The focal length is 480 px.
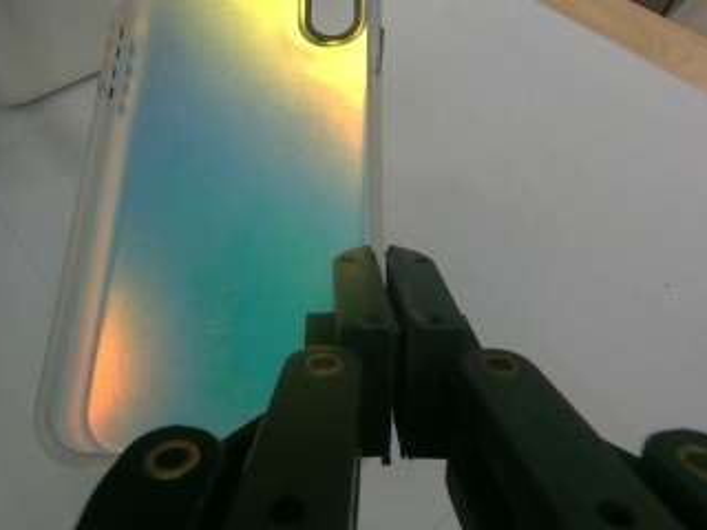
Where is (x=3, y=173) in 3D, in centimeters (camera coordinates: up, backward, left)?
(5.2, -26.4, 19.9)

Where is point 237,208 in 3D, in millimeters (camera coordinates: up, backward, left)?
(12, -101, 25)

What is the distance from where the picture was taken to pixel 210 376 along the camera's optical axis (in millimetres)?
94

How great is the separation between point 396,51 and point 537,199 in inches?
5.79

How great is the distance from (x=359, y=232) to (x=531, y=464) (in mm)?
60

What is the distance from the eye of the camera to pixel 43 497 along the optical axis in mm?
185

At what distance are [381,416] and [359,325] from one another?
14mm

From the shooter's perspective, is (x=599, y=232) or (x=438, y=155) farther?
(x=438, y=155)

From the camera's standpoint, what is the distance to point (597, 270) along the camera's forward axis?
25.4 centimetres

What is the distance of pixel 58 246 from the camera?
0.795ft

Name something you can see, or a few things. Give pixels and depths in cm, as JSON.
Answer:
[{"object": "case", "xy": [224, 210], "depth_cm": 10.0}]

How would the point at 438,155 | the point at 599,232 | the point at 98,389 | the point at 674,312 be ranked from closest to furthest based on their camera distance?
the point at 98,389
the point at 674,312
the point at 599,232
the point at 438,155

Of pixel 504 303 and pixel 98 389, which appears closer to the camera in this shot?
pixel 98 389

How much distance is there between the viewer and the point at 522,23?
1.183 ft

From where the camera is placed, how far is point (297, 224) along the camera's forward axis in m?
0.10

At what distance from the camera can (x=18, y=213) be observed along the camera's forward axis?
0.25 meters

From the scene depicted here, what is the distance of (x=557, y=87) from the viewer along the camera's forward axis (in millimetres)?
326
